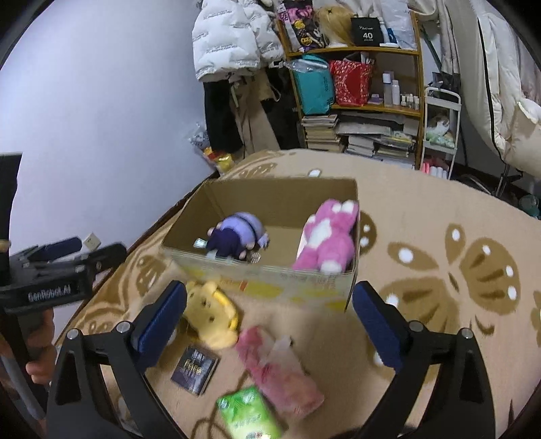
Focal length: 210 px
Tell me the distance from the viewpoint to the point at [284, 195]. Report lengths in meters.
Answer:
0.313 m or so.
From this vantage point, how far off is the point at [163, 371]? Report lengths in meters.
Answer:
Estimated at 0.223 m.
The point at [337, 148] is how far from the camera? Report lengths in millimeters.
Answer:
About 1099 mm from the camera.
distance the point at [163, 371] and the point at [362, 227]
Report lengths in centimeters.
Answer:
Looks like 40.0 cm.
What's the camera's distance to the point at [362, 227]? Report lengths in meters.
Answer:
I'd estimate 0.336 m.
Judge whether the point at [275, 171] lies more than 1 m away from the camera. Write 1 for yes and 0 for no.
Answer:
0
